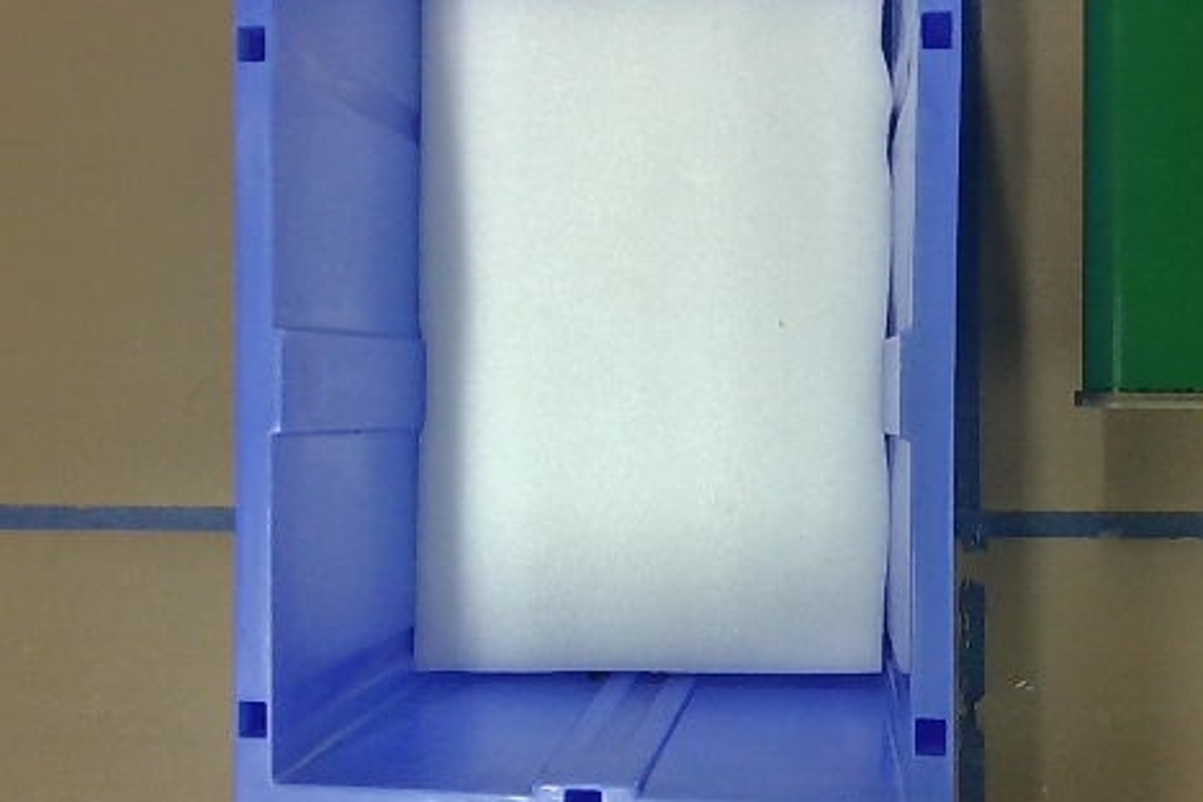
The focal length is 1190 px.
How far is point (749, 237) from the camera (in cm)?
42.5
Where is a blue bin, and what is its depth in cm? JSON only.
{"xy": [345, 733], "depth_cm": 37.1}
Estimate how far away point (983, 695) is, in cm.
45.1
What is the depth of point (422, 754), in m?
0.358
